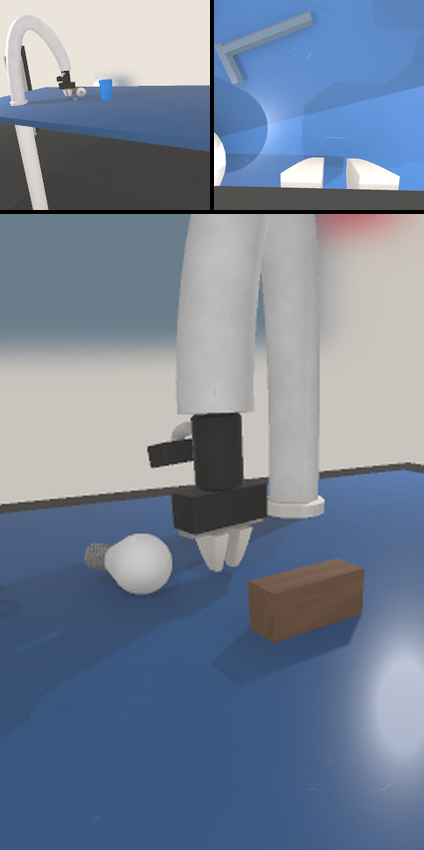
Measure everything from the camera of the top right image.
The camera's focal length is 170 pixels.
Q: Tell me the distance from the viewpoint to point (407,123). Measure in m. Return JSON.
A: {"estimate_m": 0.107}
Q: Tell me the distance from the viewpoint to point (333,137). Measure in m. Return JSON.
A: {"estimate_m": 0.111}
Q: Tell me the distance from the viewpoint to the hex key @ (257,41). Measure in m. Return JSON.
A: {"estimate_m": 0.095}
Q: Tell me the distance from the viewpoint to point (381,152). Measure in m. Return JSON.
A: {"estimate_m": 0.111}
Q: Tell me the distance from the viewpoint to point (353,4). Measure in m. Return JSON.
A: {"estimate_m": 0.095}
